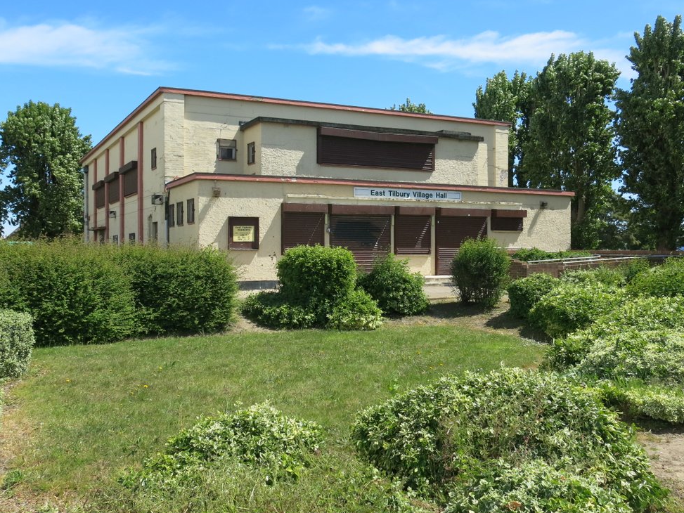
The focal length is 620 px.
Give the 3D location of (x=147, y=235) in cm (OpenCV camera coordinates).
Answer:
(-859, -95, 2706)

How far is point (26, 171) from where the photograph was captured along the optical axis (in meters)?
43.4

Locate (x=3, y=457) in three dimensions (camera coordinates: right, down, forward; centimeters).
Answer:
(-316, 188, 574)

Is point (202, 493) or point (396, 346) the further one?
point (396, 346)

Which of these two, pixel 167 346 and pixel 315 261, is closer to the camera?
pixel 167 346

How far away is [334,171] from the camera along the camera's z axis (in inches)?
997

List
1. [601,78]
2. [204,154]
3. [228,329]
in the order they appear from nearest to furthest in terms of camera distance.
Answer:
[228,329], [204,154], [601,78]

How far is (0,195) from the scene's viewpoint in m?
44.2

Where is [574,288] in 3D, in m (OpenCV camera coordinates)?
(5.06, 0.69, 13.76)

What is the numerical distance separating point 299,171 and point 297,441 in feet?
67.0

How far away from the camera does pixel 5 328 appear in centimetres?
898

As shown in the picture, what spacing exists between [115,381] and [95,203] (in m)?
32.4

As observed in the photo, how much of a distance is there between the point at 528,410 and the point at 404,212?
58.4 feet

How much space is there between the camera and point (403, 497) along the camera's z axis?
4064 mm

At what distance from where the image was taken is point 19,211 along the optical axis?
4511cm

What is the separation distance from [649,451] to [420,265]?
1774 cm

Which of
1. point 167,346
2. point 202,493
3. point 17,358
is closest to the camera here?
point 202,493

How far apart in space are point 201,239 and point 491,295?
8.95 meters

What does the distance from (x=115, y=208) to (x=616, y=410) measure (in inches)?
1219

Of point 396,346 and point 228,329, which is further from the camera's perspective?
point 228,329

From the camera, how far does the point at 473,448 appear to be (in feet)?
15.0

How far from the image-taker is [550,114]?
1445 inches

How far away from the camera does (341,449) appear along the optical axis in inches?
215
